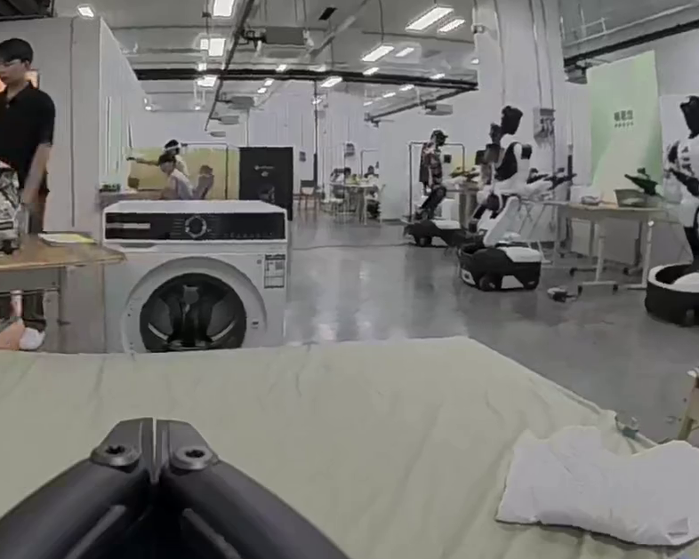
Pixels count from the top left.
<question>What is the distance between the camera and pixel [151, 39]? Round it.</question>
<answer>7.0 meters</answer>
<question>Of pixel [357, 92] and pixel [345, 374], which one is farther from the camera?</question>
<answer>pixel [357, 92]</answer>
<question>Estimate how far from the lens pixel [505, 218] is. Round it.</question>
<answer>4.5 meters</answer>
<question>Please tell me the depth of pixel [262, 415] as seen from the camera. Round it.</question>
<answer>0.8 meters</answer>
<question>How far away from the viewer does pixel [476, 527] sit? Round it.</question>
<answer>0.6 meters</answer>
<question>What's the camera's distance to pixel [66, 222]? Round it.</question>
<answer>5.6 meters</answer>
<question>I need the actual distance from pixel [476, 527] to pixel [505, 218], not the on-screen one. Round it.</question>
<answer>4.2 meters</answer>
